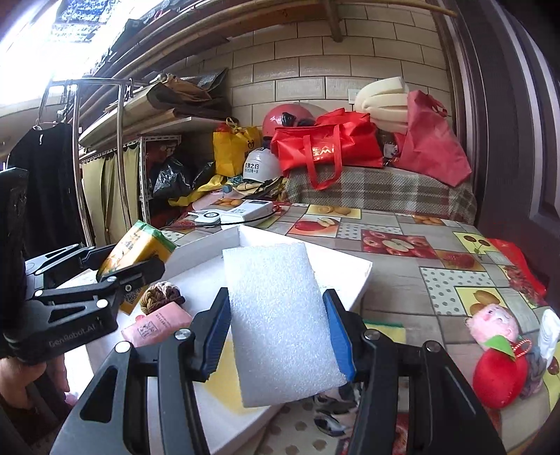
### what is distance of the bench at pixel (402, 276) to the camera
[cm] Return JSON.
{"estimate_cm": 29.1}

### nearer the camera? the white foam sheet at pixel (276, 322) or point (415, 335)
Return JSON.
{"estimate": "white foam sheet at pixel (276, 322)"}

### Estimate the real-world distance between the bench at pixel (402, 276) and point (333, 123). [cm] Return JSON.
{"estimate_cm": 61.4}

### Could you check if point (149, 73) is closer to the camera than 51 cm? Return JSON.
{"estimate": false}

### From the camera, how far is point (447, 274) in cm? Return JSON.
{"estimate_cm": 27.8}

